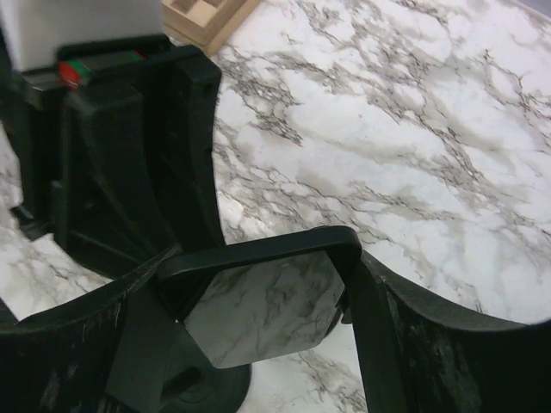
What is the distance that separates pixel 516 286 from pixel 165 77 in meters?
0.39

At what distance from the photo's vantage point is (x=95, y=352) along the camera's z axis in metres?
0.08

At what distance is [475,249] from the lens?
0.36 metres

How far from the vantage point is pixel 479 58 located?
417mm

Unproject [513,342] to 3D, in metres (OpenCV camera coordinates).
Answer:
(0.030, 0.017, 0.043)

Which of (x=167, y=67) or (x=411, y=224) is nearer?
(x=167, y=67)

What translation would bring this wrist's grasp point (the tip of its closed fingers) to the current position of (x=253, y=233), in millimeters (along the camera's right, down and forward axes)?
(-22, 9, 240)

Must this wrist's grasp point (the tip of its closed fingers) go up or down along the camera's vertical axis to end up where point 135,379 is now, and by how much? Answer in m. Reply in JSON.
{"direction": "down", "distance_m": 0.031}

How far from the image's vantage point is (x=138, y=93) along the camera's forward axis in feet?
0.37

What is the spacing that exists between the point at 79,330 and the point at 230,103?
1.301 feet

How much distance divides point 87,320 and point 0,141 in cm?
51.5

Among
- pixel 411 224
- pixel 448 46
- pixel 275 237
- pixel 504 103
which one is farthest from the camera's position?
pixel 448 46

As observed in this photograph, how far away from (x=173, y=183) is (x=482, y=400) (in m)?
0.15

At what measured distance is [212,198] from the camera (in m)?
0.17

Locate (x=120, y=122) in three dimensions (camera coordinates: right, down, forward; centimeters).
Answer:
(-5.2, -2.9, 11.2)

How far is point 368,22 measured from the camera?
445 millimetres

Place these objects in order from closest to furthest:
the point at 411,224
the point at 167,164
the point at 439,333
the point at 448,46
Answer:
the point at 439,333 < the point at 167,164 < the point at 411,224 < the point at 448,46

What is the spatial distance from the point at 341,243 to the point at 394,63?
15.52 inches

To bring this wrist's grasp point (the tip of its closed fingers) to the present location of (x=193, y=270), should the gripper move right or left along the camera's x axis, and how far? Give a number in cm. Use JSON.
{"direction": "left", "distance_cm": 2.0}

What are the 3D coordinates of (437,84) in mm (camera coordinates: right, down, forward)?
(198, -153, 414)

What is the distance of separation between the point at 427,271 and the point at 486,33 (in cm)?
31.6

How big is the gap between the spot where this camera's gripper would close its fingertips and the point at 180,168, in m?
0.06

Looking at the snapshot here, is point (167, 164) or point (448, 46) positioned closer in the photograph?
point (167, 164)

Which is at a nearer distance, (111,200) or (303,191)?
(111,200)

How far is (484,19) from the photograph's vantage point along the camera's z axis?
0.43 metres

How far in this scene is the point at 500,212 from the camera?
36.9cm

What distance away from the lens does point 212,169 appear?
173 mm
